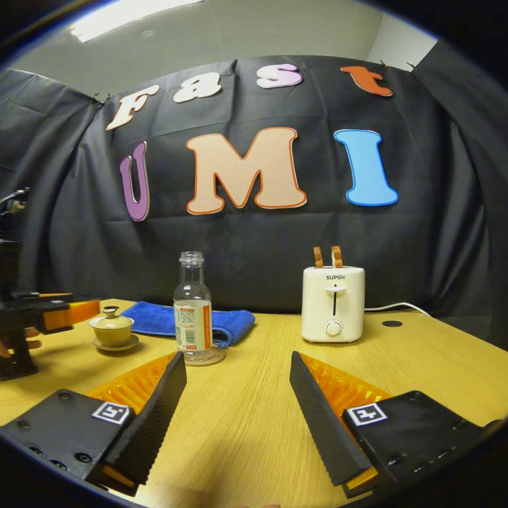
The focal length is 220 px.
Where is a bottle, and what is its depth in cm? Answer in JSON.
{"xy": [192, 308], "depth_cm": 34.8}
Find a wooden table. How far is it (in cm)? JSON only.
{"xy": [243, 423], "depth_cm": 18.5}
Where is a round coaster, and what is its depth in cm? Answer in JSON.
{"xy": [205, 358], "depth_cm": 35.9}
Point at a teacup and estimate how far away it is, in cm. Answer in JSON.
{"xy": [113, 329], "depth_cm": 33.8}
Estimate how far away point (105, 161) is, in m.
0.836
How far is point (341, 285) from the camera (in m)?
0.399
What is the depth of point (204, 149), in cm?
68.5
